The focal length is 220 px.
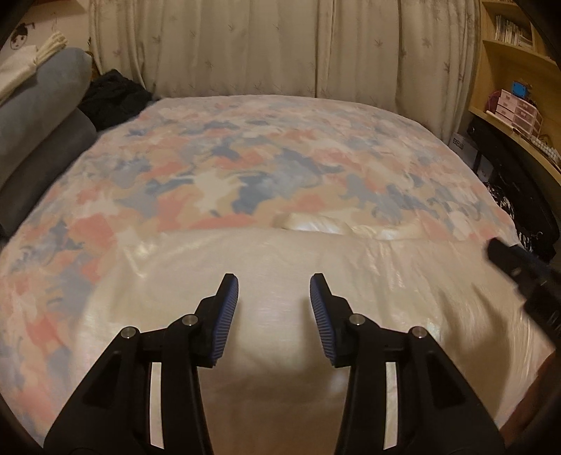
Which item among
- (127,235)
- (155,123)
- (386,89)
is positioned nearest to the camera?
(127,235)

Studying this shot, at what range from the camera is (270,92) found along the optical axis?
128.3 cm

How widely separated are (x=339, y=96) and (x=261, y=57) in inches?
23.29

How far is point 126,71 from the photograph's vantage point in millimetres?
1096

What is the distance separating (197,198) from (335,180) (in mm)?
328

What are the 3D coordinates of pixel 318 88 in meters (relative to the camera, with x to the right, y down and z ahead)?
(0.282, -0.903, 1.236)

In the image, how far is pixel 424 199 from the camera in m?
0.503

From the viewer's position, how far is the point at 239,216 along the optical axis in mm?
402

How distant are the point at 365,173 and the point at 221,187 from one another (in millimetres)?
389

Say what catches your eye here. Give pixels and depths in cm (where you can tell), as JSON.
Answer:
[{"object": "bed", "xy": [245, 168], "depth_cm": 52.7}, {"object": "cream garment", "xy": [281, 280]}]

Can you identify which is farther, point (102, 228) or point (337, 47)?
point (337, 47)

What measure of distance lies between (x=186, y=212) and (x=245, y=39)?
1.322 metres

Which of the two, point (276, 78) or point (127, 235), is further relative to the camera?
point (276, 78)

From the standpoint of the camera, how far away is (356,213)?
0.426 m

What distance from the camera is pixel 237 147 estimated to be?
60.8cm

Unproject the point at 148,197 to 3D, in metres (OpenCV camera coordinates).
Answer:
(-0.287, -0.056, 0.427)

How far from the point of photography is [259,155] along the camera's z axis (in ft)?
1.903

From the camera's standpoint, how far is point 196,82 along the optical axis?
122.4 centimetres
